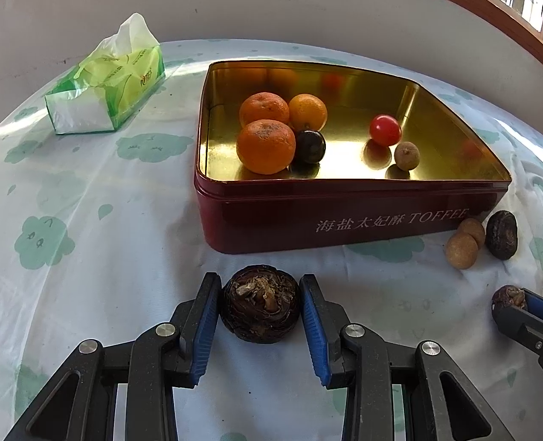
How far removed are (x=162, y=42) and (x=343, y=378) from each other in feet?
2.576

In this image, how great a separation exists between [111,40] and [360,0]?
55.7 centimetres

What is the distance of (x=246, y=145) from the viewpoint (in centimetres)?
16.7

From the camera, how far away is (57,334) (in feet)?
0.318

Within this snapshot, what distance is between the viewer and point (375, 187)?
11.9cm

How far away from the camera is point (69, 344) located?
0.314 ft

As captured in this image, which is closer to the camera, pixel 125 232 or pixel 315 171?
pixel 125 232

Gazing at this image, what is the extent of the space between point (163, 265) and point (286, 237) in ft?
0.227

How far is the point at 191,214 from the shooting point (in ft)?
0.518

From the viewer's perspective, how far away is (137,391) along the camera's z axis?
5.1cm

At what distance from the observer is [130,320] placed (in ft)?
0.367

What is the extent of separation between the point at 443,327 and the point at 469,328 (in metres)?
0.024

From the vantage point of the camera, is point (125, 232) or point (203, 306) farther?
point (125, 232)

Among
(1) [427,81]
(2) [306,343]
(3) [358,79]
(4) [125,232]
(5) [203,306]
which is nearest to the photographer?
(5) [203,306]

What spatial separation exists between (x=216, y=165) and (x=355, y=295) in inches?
5.13

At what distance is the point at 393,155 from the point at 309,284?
173mm

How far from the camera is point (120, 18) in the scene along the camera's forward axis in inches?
18.92

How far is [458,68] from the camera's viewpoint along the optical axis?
49.3 centimetres

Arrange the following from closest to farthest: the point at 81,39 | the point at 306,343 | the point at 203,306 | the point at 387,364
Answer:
the point at 387,364 < the point at 203,306 < the point at 306,343 < the point at 81,39

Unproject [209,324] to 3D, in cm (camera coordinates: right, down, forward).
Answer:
(-2.3, 3.9, 9.2)

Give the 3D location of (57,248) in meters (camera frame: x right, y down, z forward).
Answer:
(-0.139, 0.020, 0.129)

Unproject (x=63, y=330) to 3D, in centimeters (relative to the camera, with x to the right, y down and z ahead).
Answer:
(-11.1, 6.1, 9.9)

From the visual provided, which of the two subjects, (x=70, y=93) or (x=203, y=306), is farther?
(x=70, y=93)
